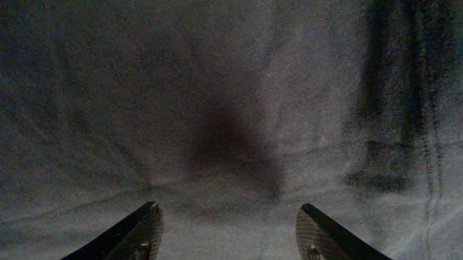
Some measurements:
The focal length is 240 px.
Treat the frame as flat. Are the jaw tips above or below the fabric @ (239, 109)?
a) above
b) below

b

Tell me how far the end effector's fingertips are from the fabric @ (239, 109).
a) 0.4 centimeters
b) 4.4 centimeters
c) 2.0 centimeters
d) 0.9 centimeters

b

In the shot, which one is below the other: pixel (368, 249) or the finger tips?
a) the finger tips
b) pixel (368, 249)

b

